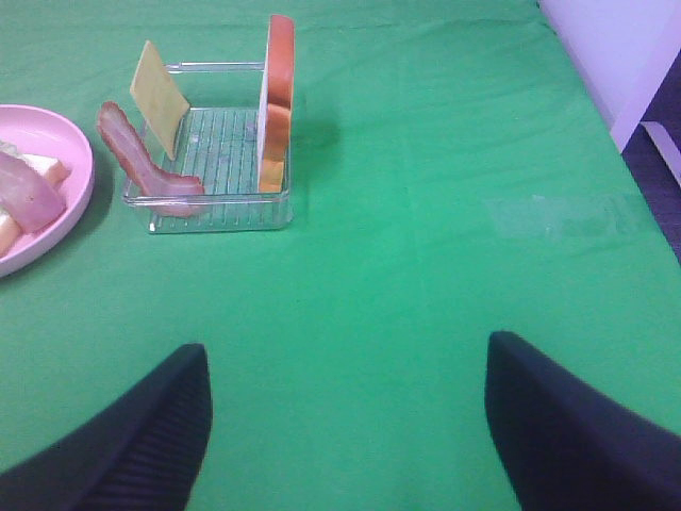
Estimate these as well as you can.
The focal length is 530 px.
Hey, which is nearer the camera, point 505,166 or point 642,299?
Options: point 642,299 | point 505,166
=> point 642,299
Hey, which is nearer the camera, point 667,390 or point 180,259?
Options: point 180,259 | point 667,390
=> point 667,390
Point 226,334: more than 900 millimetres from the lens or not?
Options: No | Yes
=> No
